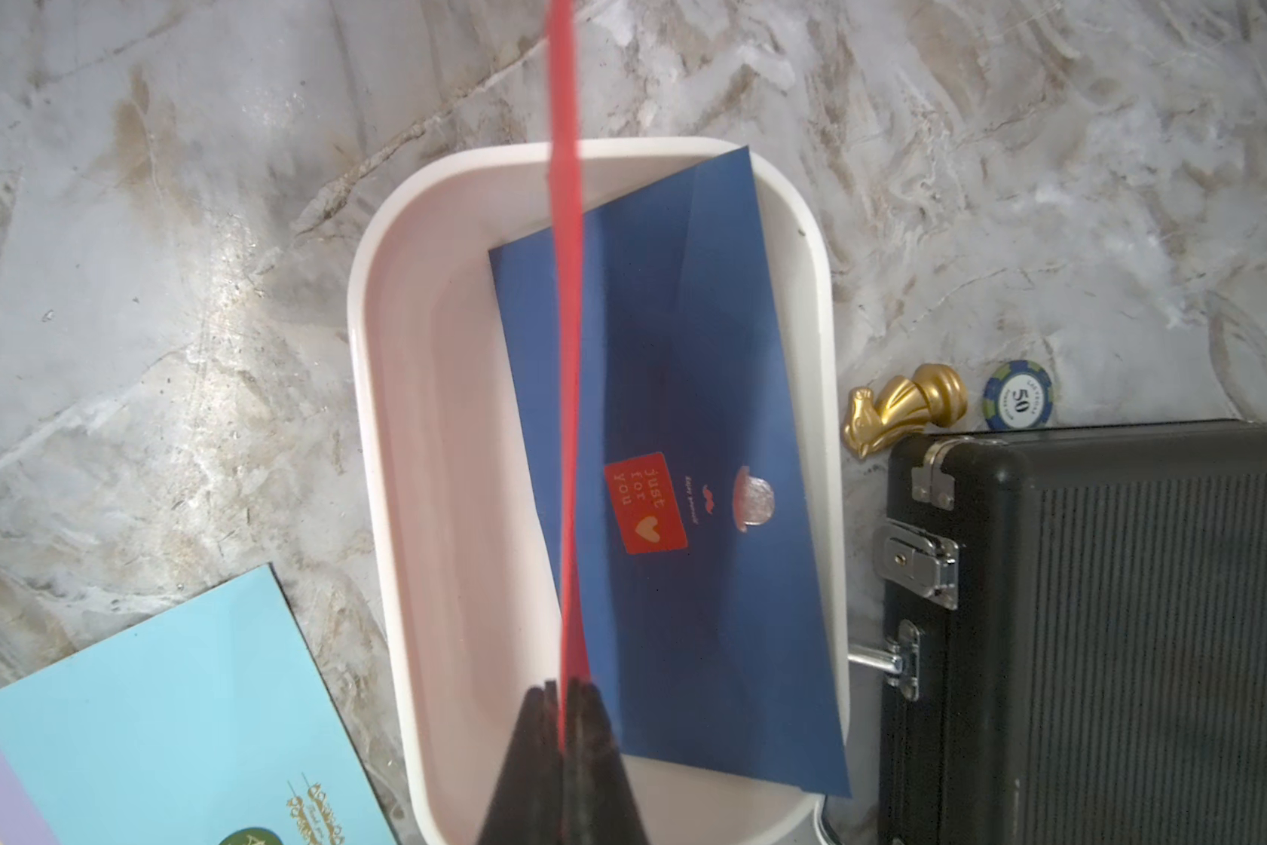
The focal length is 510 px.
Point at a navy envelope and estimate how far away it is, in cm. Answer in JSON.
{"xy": [702, 619], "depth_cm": 18.9}
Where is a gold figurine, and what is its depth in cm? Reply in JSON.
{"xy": [923, 399], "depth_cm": 23.8}
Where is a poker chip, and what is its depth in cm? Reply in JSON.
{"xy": [1019, 387], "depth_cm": 26.5}
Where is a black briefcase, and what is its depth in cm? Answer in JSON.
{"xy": [1089, 560], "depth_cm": 20.6}
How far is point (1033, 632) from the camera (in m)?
0.20
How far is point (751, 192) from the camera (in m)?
0.16
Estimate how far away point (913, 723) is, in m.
0.24
